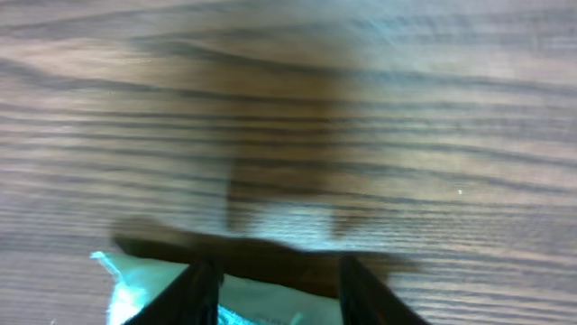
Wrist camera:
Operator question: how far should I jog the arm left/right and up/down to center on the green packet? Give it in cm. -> 1.1 centimetres to the left, 2.5 centimetres down
